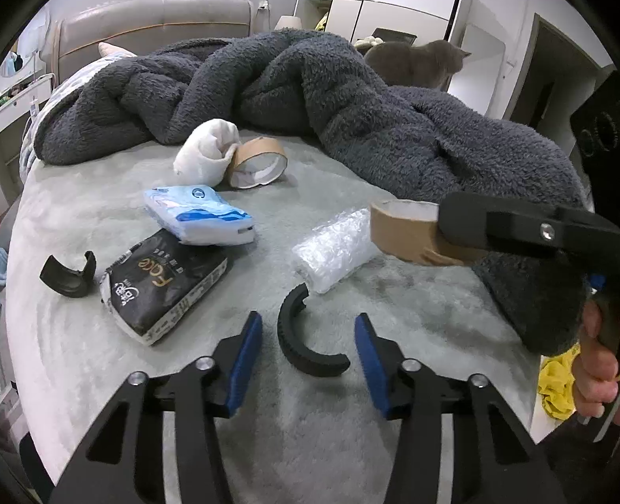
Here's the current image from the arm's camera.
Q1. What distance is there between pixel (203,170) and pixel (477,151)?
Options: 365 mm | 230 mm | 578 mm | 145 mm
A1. 230 mm

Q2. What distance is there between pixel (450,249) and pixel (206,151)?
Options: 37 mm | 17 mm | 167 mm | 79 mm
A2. 167 mm

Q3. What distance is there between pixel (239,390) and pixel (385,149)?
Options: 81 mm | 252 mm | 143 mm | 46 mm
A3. 252 mm

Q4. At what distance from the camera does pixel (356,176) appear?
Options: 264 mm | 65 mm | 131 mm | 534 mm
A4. 264 mm

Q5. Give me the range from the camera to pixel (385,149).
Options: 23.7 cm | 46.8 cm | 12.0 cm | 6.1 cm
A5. 23.7 cm

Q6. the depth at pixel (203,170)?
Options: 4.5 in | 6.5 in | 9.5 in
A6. 6.5 in

